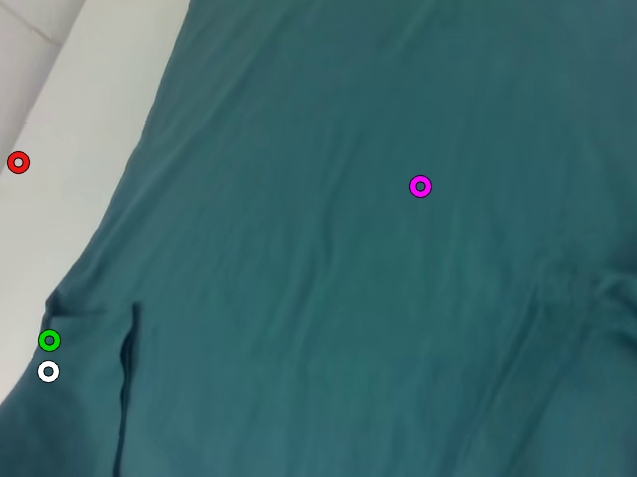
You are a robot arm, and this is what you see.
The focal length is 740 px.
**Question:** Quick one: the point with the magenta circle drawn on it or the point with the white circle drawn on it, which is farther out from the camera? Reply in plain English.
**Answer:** Looks like the point with the white circle drawn on it.

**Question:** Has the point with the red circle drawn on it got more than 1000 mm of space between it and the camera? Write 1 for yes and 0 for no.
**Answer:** 0

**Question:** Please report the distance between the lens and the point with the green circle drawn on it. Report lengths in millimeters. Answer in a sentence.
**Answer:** Its depth is about 573 mm.

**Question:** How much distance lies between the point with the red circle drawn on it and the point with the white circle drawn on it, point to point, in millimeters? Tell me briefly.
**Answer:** Somewhere around 368 mm.

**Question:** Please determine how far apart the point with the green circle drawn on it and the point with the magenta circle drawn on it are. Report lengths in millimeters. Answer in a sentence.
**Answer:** My estimate is 324 mm.

